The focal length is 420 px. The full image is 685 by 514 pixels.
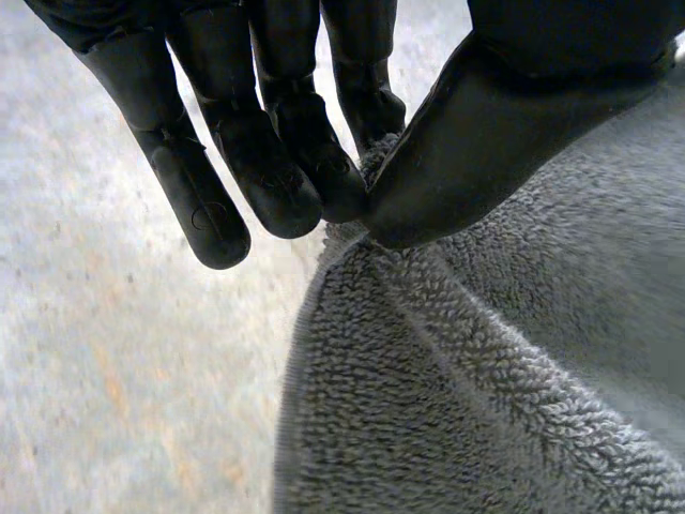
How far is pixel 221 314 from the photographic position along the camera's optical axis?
26.37 inches

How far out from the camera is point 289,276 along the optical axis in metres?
0.721

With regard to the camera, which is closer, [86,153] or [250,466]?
[250,466]

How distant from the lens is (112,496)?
0.540 m

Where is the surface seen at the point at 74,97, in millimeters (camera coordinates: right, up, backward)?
(-497, 300, -768)

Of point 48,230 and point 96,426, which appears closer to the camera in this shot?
point 96,426

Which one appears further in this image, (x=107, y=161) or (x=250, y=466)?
(x=107, y=161)

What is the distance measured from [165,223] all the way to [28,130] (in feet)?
0.969

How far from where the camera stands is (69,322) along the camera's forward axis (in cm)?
61.5

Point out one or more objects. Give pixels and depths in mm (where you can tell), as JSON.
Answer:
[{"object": "towel", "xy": [482, 386]}, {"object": "grey concrete wall", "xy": [95, 322], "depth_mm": 623}]

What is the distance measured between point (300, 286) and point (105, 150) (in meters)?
0.424

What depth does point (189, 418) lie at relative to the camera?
0.598 metres

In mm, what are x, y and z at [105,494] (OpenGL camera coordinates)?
(-308, -303, -538)

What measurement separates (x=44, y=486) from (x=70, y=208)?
410 mm

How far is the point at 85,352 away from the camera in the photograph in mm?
603

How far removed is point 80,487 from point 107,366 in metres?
0.154

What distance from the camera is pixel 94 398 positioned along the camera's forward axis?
581mm

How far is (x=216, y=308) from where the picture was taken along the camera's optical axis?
2.204ft
